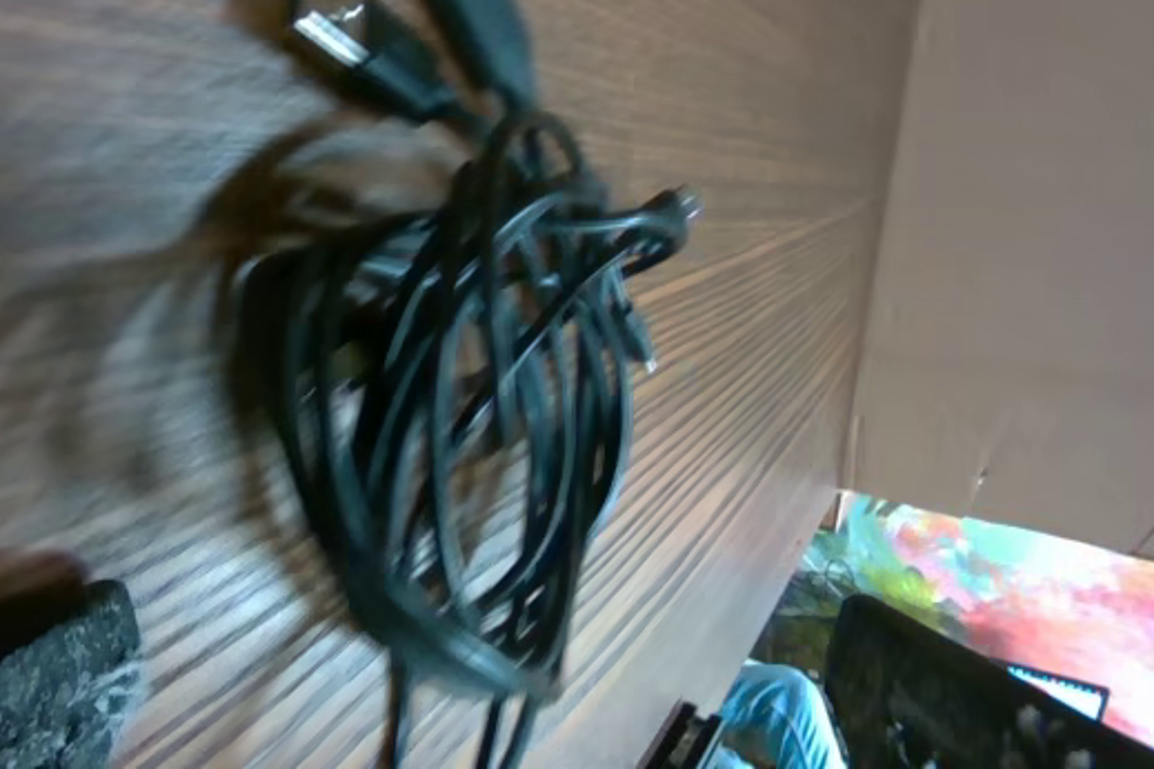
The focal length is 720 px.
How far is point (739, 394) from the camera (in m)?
0.331
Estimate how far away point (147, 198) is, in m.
0.093
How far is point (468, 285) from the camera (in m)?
0.106
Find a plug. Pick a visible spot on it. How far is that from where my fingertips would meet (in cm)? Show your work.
Where the fingertips would meet: at (485, 625), depth ≈ 9.5 cm
Plug: at (354, 36), depth ≈ 10.6 cm
Ahead = object depth - fingertip depth = 10.6 - 9.5 = 1.1 cm
Right of the fingertips ≈ -1.9 cm
Down from the fingertips ≈ -8.3 cm
Total distance = √(ahead² + right² + down²) = √(1.1² + (-1.9)² + (-8.3)²) = 8.6 cm
